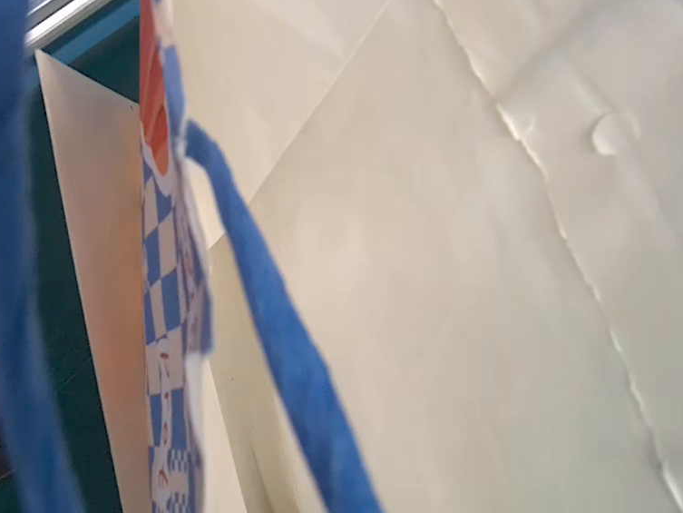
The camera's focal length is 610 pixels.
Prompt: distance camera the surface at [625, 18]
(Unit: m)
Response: about 0.149 meters

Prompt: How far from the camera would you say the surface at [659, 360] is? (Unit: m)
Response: about 0.168 meters

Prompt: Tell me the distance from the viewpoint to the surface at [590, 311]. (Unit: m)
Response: about 0.167 meters

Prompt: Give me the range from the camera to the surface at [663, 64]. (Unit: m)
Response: about 0.153 meters

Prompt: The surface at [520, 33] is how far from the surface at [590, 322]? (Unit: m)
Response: about 0.068 meters

